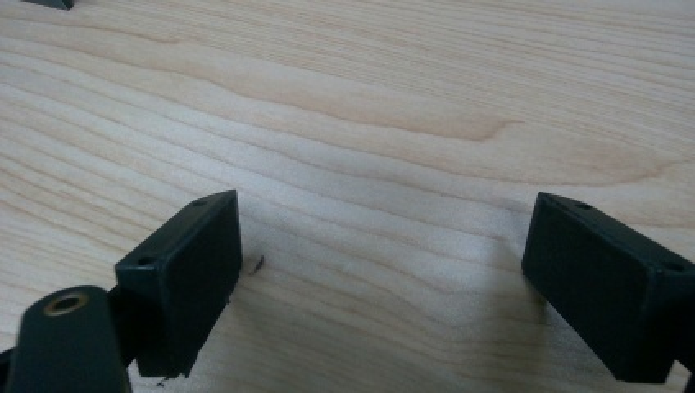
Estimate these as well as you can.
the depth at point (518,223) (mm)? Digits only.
111
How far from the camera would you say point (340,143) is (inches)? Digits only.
5.0
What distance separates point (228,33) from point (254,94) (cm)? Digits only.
3.7
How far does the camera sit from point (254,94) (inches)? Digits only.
5.4
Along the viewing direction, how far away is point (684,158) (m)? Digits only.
0.121
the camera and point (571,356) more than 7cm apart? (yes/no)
yes
